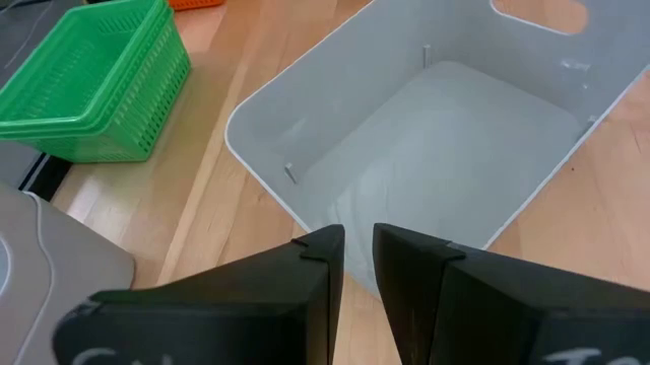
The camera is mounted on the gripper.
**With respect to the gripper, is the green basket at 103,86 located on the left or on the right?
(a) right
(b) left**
b

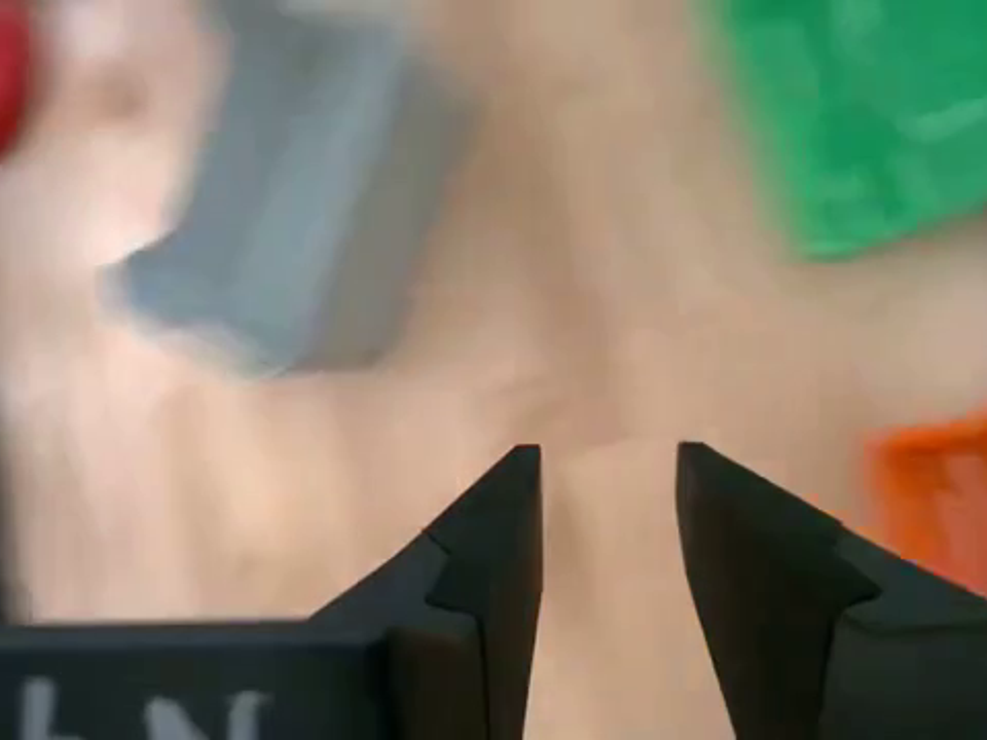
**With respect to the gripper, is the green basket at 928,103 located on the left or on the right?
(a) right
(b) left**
a

